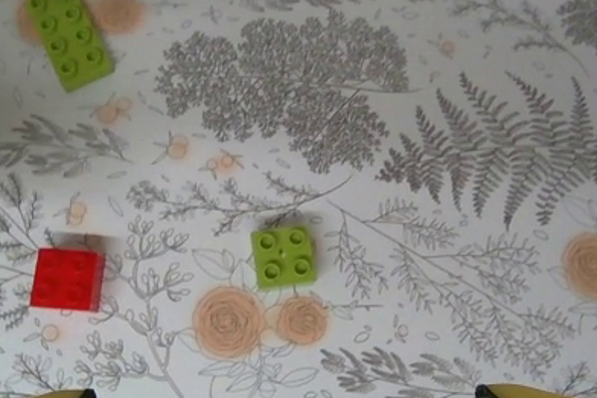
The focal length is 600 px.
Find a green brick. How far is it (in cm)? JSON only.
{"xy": [79, 58], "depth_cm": 35.5}
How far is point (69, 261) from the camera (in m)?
0.314
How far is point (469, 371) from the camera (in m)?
0.330
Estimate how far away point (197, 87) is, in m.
0.365
